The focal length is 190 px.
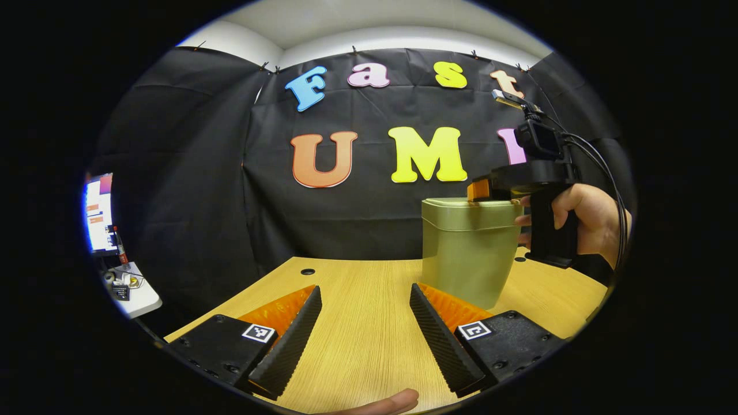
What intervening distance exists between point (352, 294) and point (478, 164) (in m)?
0.76

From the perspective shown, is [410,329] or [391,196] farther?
[391,196]

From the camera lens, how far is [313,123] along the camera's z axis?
28.88 inches

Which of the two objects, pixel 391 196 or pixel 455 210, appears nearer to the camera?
pixel 455 210

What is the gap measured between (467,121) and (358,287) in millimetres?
911

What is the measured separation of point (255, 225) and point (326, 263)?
38.4 centimetres

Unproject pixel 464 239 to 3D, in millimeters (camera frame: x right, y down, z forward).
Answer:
(161, 51, 268)

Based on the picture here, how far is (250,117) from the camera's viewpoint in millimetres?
685

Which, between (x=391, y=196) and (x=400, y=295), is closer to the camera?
(x=400, y=295)

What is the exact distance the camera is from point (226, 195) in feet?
2.04

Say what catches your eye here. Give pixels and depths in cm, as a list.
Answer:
- wooden desk (357,322): 33.2 cm
- pale green garbage bin (466,253): 27.1 cm

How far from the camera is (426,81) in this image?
694mm

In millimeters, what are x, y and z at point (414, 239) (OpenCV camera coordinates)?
(199, 129, 740)

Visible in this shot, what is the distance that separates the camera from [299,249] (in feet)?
2.55

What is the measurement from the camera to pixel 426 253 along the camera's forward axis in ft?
1.27

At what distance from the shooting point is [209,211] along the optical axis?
0.54 m

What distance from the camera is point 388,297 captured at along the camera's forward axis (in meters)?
0.43

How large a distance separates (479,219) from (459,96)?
84.4cm
